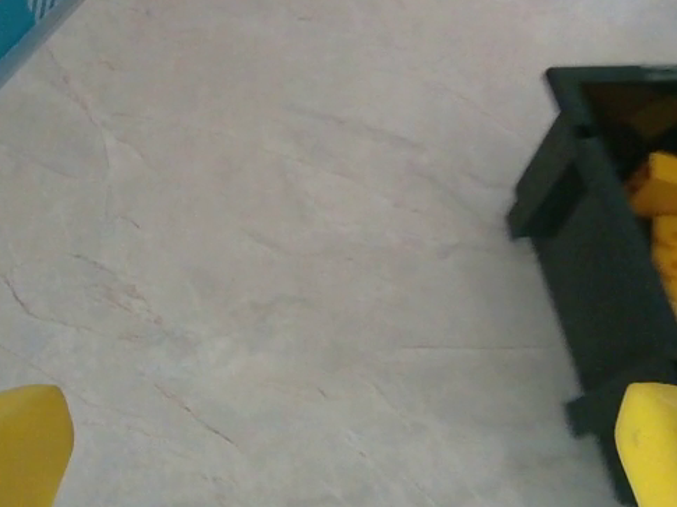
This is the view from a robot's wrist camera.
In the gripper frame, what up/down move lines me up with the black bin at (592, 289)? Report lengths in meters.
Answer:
It's 0.05 m down in the gripper's frame.
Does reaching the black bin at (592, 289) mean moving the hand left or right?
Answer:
That's right.
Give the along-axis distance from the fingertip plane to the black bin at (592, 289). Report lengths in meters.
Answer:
0.11 m from the fingertips.
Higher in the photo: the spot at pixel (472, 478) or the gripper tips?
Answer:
In the photo, the gripper tips appear higher than the spot at pixel (472, 478).
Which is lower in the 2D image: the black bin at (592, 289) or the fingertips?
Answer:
The fingertips are lower in the 2D image.
